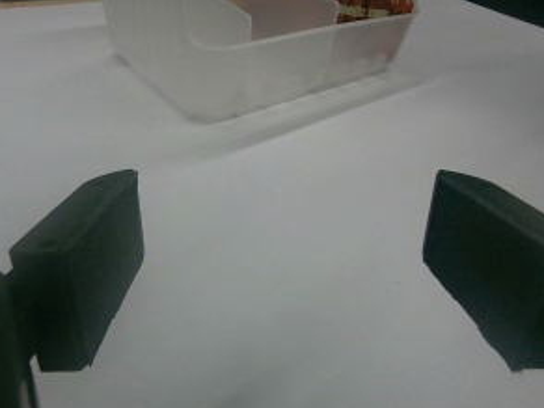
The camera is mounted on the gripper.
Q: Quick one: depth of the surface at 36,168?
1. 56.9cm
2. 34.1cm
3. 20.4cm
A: 3
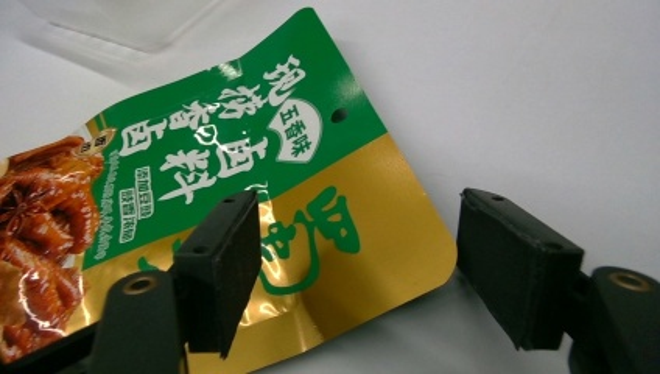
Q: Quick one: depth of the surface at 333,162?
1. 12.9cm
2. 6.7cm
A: 1
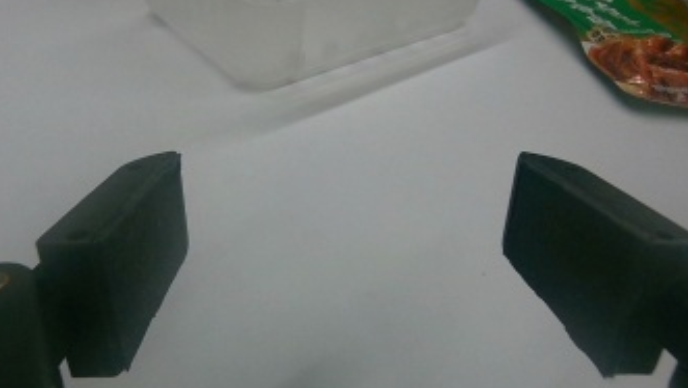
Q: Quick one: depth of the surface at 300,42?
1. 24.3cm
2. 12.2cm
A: 1
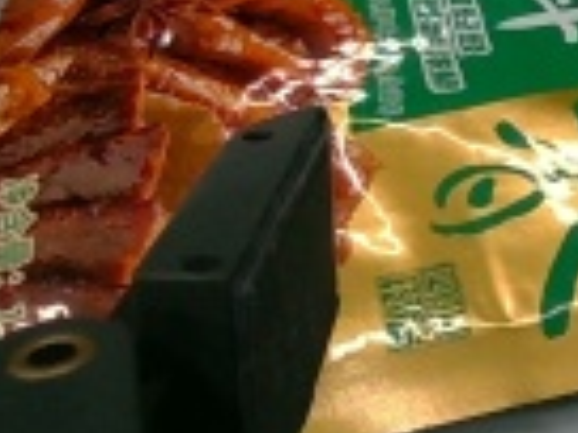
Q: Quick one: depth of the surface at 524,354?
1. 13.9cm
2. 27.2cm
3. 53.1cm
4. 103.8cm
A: 1
